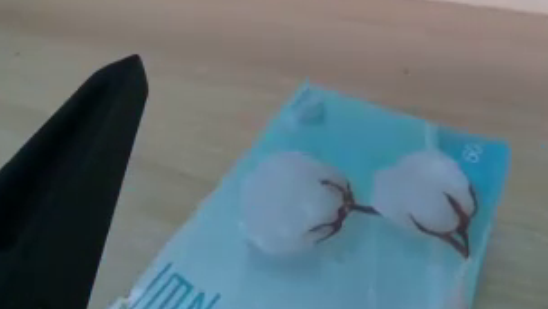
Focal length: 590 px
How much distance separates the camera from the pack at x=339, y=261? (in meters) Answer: 0.190 meters
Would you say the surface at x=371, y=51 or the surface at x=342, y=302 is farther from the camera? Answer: the surface at x=371, y=51
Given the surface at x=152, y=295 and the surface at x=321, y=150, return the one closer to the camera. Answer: the surface at x=152, y=295
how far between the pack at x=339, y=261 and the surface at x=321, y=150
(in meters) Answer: 0.054 meters
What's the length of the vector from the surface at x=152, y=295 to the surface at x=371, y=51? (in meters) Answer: 0.247 meters
